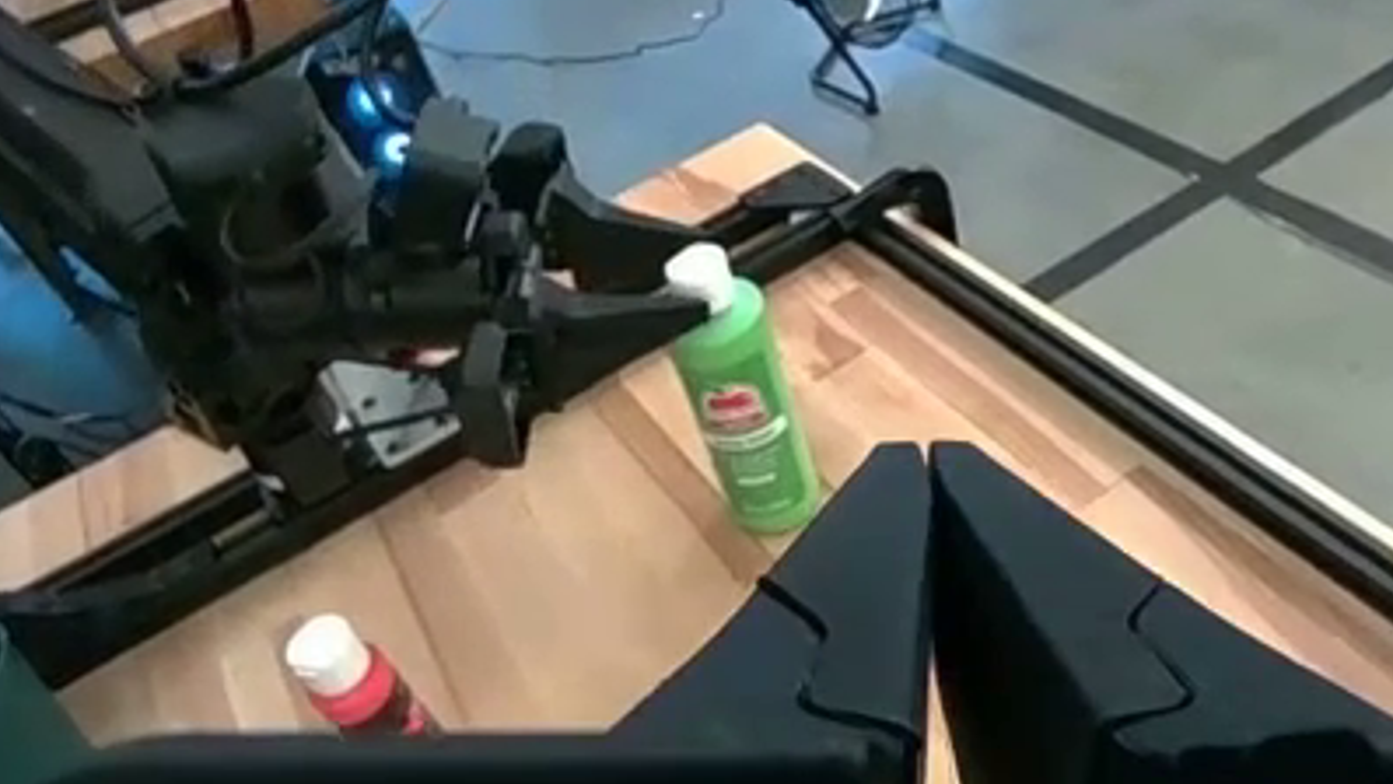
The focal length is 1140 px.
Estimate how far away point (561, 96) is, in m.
3.03
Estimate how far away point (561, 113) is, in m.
2.94
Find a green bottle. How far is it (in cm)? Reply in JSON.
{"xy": [722, 355], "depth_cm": 51.7}
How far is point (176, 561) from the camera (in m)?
0.63
